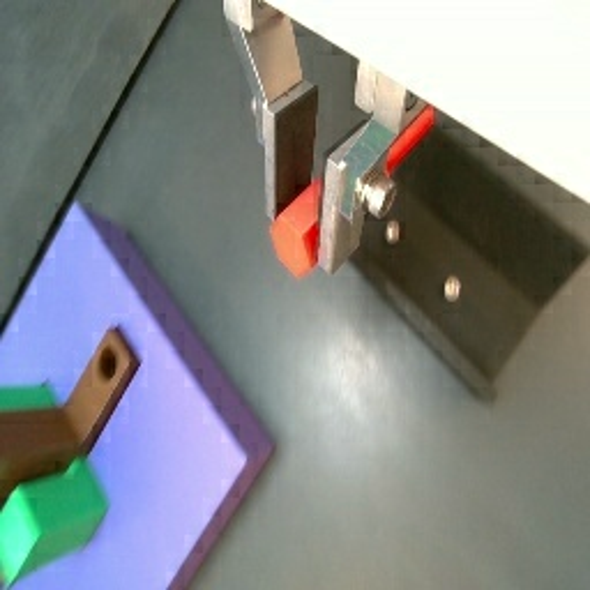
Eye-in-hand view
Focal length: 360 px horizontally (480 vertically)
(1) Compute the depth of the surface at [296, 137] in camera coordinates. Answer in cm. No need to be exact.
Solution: 15 centimeters
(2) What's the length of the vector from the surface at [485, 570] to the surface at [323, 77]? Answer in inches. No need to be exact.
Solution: 12 inches
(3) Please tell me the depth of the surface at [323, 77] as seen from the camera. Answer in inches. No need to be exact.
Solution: 12 inches
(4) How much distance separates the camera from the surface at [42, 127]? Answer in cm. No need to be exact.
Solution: 36 centimeters
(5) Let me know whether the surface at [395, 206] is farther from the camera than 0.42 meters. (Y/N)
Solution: N
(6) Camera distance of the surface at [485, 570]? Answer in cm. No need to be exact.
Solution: 23 centimeters
